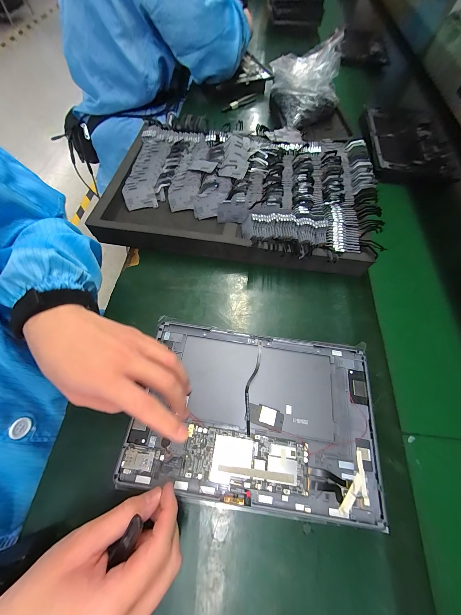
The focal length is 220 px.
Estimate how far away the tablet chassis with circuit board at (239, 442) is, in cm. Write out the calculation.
Opposite edges: (113, 474), (386, 515)
Physical size ≈ 30.1 cm
Apparent size = √((386 − 113)² + (515 − 474)²) = 276 px
Distance = focal length × physical size ÷ apparent size = 220 × 30.1 ÷ 276 = 24.0 cm
